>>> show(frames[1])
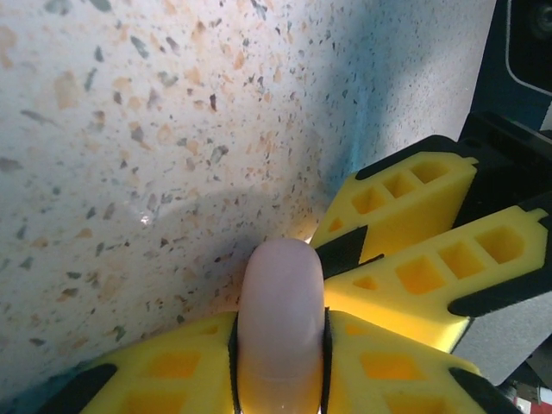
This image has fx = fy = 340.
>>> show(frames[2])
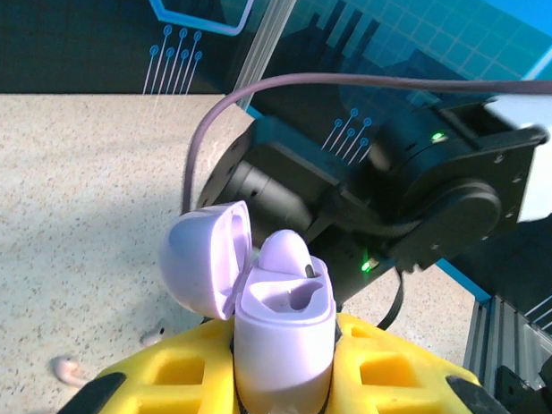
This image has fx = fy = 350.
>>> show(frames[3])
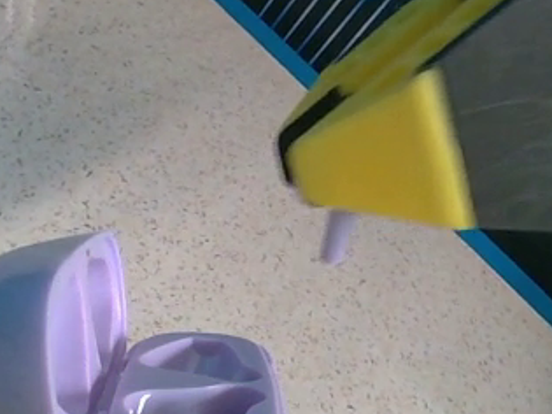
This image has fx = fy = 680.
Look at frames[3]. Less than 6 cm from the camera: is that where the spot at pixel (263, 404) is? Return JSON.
{"answer": false}
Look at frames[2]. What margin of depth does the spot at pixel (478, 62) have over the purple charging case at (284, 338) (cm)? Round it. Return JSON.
{"answer_cm": 55}
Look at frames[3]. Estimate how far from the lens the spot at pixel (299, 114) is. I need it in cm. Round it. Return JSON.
{"answer_cm": 18}
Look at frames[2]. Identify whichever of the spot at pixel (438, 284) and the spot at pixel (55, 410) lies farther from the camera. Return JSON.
{"answer": "spot at pixel (438, 284)"}
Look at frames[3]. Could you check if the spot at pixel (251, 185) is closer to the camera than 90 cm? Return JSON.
{"answer": true}
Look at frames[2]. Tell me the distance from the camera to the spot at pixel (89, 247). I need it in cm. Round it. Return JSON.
{"answer_cm": 36}
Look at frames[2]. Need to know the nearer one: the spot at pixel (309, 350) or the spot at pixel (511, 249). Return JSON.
{"answer": "spot at pixel (309, 350)"}
